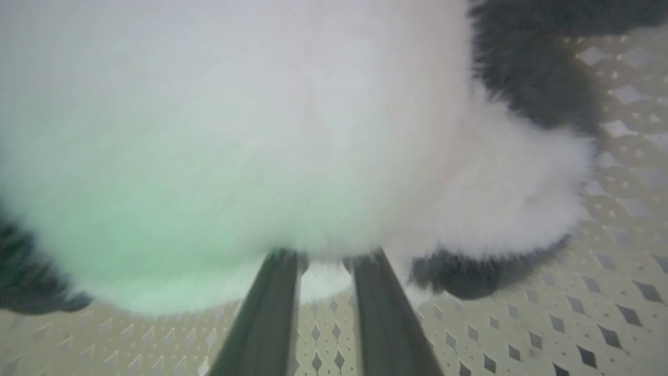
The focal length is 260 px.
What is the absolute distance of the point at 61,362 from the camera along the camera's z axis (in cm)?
12.7

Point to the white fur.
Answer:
(261, 130)
